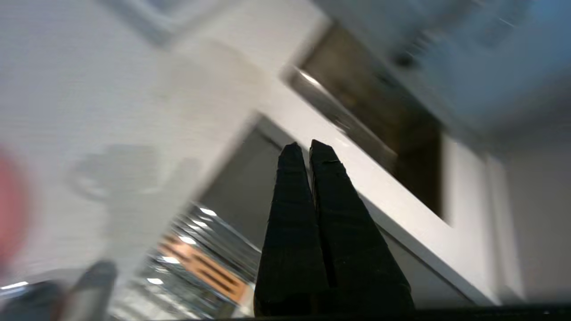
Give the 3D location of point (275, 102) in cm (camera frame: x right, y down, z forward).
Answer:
(-1.6, -11.1, 52.9)

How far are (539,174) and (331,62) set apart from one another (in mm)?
651

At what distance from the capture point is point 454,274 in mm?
610

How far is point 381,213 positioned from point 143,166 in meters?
0.431

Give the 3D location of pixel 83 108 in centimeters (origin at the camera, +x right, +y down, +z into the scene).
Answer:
(-24.3, -6.7, 34.9)

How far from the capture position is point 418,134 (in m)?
0.952

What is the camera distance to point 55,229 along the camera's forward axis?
288mm

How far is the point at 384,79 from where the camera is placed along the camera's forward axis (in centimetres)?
89.3

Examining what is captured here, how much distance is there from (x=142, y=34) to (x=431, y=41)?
0.775m

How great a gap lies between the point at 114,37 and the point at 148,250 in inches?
12.00

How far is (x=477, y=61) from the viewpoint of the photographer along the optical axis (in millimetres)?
825

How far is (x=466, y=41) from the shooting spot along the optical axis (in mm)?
802

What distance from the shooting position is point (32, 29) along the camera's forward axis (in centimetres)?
35.7

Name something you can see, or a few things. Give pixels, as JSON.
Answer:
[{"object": "rack", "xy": [203, 268]}]

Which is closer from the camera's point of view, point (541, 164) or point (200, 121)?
point (200, 121)

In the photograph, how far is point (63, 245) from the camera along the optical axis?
286 mm

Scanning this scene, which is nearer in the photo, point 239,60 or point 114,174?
point 114,174

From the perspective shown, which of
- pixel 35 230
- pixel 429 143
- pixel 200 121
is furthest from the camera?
pixel 429 143
